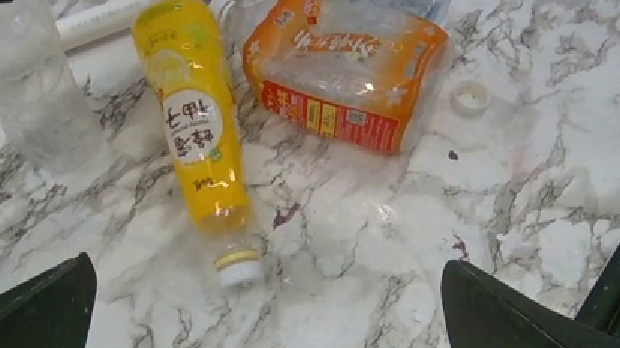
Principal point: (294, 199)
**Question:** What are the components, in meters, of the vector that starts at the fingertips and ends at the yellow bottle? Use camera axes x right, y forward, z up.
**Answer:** (-0.078, 0.276, 0.138)

